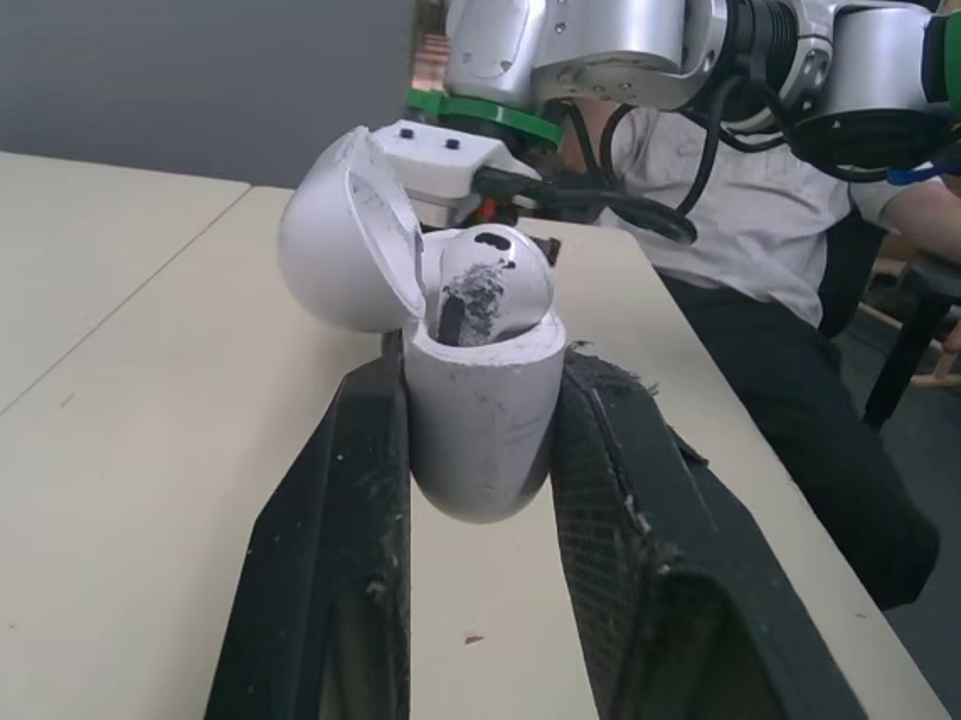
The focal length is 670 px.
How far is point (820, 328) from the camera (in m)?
0.978
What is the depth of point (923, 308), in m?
0.921
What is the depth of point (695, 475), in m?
0.067
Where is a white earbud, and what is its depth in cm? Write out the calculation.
Position in the image: (495, 273)
Opposite edges: (441, 285), (552, 285)
Apparent size = 552 - 441 = 111 px
True size ≈ 1.4 cm
Distance = focal length × true size / apparent size = 670 × 1.4 / 111 = 8.5 cm
